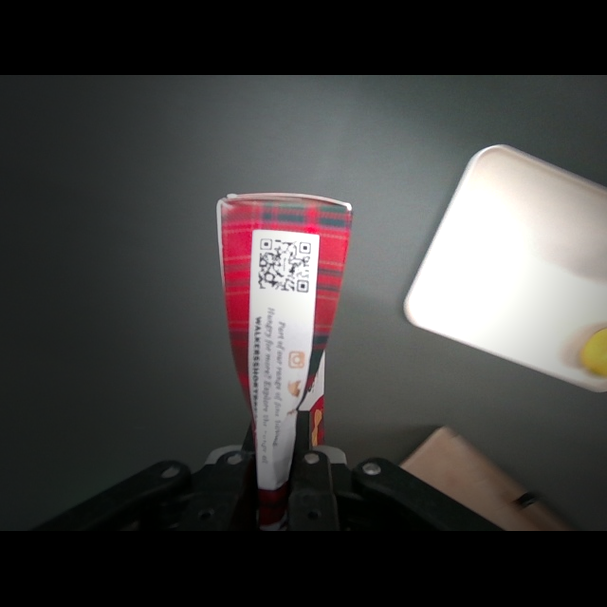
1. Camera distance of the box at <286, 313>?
106 mm
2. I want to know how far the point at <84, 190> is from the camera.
502 mm
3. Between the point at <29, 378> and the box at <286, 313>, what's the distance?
648 mm
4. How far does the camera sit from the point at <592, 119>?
481 mm
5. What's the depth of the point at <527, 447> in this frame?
619 mm
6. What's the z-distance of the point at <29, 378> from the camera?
577 mm
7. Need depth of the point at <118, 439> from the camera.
609 mm
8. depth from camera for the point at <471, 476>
568 mm
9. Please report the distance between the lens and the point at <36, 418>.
597 mm
